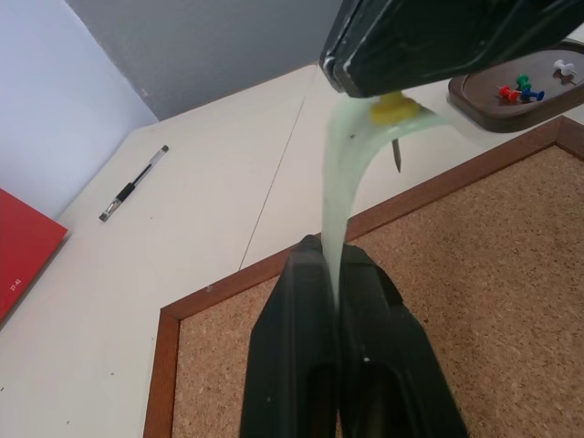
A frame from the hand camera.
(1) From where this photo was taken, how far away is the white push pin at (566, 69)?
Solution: The white push pin at (566, 69) lies at roughly 24.6cm from the camera.
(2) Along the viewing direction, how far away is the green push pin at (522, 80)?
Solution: Seen from the camera, the green push pin at (522, 80) lies at a depth of 25.4cm.
